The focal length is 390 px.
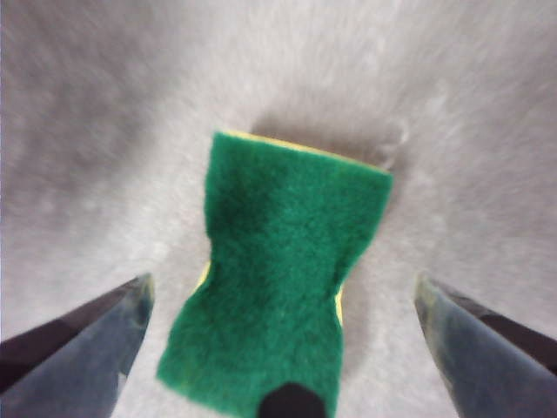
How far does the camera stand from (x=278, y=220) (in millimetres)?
133

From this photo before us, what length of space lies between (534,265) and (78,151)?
200mm

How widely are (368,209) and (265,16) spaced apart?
99 mm

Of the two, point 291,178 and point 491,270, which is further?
point 491,270

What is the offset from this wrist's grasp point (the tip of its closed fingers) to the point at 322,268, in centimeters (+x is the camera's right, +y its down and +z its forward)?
(1.3, -0.5, 0.1)

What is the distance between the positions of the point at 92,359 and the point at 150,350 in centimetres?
10.2

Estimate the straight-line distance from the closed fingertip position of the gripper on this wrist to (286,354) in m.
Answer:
0.02

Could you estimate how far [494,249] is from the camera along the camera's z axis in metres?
0.16

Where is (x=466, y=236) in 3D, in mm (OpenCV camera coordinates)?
(75, 12, 162)

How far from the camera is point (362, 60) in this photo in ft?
0.55

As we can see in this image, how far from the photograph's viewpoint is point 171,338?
141 millimetres

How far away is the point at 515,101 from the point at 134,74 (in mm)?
162

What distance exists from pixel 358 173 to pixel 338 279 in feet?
0.12

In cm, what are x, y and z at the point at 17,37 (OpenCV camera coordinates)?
(-12.2, -7.8, 17.8)

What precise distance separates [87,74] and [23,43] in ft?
0.11

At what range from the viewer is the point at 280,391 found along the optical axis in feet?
0.44

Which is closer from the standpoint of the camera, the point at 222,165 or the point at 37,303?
the point at 222,165

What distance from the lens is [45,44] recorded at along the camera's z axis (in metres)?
0.18

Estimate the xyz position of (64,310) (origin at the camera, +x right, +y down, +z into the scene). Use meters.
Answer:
(-0.099, 0.046, 0.178)

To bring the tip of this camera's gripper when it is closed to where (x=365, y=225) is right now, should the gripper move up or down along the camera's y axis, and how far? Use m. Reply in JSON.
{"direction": "up", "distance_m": 0.020}

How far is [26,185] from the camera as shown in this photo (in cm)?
17.8

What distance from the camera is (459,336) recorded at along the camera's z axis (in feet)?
0.29

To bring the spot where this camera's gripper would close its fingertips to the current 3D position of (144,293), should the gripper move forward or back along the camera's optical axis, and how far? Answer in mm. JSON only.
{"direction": "back", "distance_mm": 26}

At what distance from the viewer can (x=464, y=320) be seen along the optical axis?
86 mm

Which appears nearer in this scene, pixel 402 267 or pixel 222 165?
pixel 222 165
